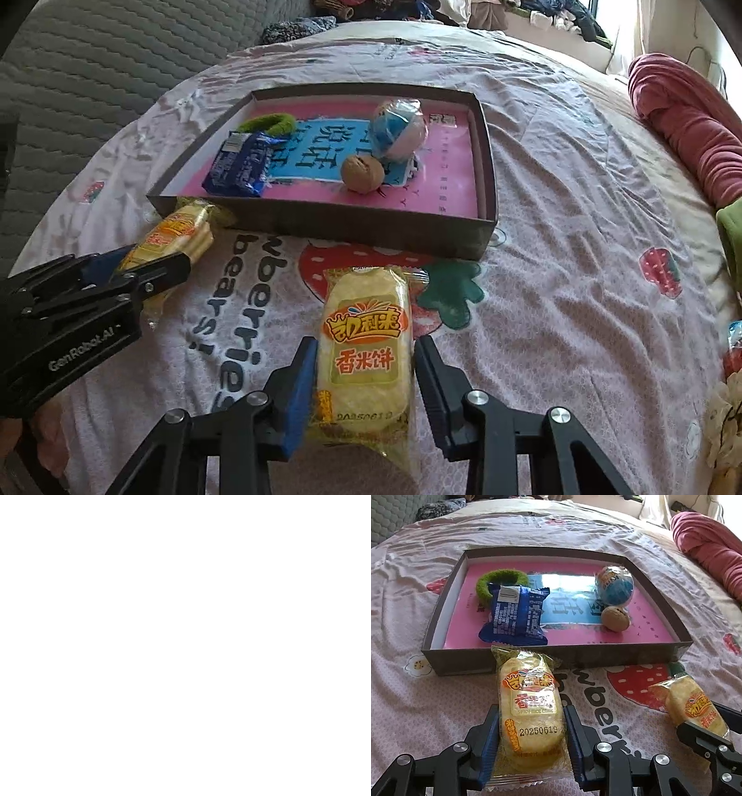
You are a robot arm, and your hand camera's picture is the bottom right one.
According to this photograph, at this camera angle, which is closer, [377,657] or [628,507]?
[377,657]

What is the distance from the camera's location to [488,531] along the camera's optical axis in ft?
1.409

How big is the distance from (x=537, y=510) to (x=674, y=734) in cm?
103.2

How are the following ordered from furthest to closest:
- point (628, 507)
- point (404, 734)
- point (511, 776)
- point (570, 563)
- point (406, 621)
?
1. point (628, 507)
2. point (570, 563)
3. point (406, 621)
4. point (404, 734)
5. point (511, 776)

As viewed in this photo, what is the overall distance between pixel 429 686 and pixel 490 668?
0.062m

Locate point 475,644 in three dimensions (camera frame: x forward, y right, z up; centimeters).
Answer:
(19.0, -8.3, 0.1)

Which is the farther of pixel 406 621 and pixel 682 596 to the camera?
pixel 682 596

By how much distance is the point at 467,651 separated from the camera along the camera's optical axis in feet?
0.493

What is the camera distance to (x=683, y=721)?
5.08 inches

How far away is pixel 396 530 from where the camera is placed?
549 mm

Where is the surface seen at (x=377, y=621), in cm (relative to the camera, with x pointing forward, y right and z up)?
(19.1, -25.2, 4.1)

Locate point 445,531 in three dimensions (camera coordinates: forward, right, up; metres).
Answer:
(0.430, -0.306, 0.343)

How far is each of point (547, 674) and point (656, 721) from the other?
11.7cm

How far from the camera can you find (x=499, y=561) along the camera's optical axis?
0.312 metres

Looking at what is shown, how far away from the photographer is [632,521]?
100.7 centimetres

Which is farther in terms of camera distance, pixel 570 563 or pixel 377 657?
pixel 570 563

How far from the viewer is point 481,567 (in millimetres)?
295

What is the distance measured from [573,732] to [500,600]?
149 mm

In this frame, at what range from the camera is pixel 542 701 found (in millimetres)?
112

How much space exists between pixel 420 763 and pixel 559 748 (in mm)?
71

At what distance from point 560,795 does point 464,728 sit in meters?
0.089

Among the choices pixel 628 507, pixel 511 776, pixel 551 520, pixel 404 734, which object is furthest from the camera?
pixel 628 507

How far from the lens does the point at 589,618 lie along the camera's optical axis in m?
0.244
